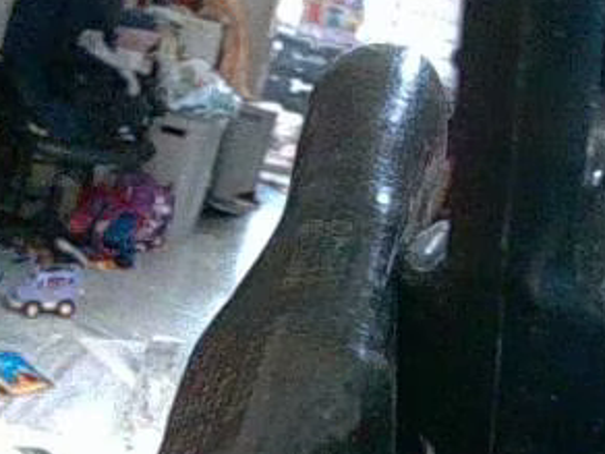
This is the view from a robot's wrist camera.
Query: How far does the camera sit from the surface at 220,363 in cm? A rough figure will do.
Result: 6 cm
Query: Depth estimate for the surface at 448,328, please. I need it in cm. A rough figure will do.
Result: 6 cm
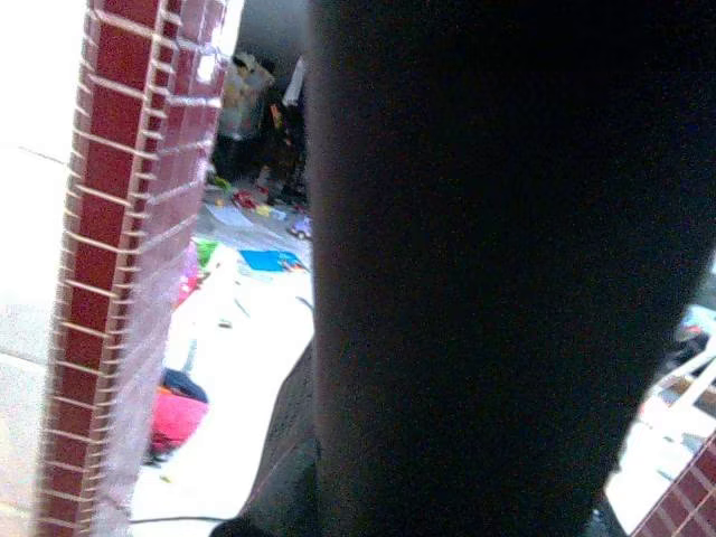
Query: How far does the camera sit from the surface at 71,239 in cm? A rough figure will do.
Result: 41 cm
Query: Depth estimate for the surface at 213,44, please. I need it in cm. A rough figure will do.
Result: 40 cm
